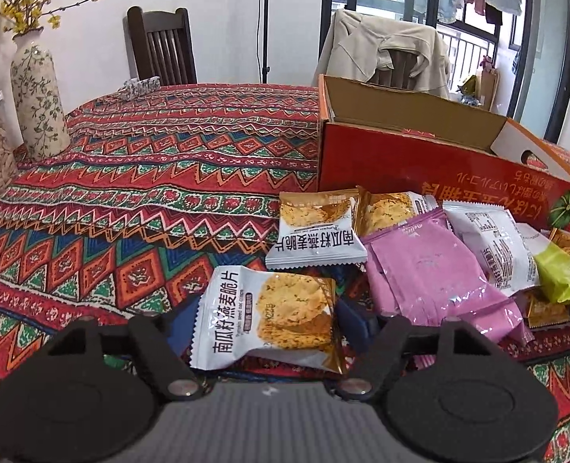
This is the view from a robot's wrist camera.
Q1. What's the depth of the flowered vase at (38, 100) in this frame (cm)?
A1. 25.8 centimeters

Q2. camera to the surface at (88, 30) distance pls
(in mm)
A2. 433 millimeters

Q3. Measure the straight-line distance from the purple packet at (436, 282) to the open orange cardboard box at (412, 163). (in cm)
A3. 11.1 centimeters

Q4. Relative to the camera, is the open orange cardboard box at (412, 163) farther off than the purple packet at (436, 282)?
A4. yes

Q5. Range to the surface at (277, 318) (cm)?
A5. 13.9 centimeters

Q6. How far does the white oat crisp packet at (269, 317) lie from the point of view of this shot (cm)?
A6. 13.9 centimeters

